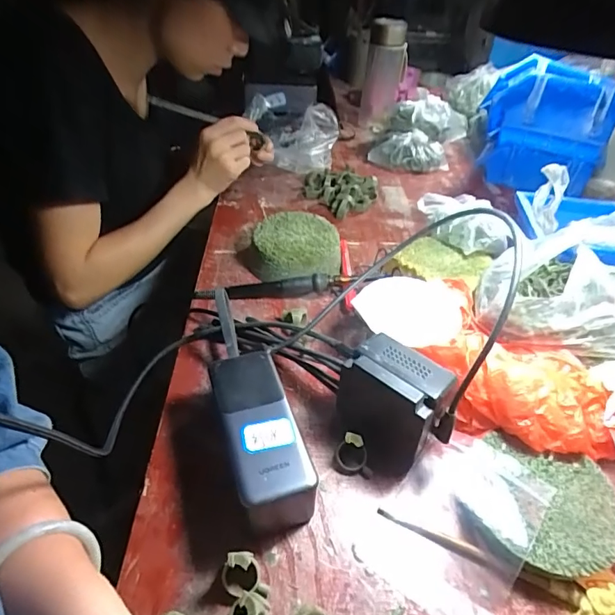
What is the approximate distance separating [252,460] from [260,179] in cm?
51.5

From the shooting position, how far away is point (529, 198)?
1.911 ft

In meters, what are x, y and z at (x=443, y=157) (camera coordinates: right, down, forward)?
(0.244, -0.269, 0.829)

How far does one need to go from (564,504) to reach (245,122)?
0.550m

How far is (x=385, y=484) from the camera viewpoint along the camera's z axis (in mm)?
360

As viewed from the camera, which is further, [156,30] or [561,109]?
[561,109]

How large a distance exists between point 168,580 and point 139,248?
15.99 inches

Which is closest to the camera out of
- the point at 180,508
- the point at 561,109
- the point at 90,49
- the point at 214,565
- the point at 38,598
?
the point at 38,598

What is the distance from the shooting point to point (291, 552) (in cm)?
32.0

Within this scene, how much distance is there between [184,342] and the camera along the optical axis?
1.497 feet

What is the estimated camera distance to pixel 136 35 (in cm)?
55.5

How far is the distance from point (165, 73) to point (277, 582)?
0.567m

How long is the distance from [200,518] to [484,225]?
0.421 meters

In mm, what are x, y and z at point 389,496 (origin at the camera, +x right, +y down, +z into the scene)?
(63, 145, 354)

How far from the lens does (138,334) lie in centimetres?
69.8

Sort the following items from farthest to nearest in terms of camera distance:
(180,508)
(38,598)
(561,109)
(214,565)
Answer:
(561,109) → (180,508) → (214,565) → (38,598)

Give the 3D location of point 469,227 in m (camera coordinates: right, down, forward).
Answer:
(0.187, -0.092, 0.532)

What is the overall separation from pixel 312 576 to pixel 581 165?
716 millimetres

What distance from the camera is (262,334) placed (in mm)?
448

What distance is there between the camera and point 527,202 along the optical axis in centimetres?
57.5

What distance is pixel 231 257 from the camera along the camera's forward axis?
22.42 inches

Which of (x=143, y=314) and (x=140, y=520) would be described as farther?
(x=143, y=314)

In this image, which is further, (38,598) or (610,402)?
(610,402)
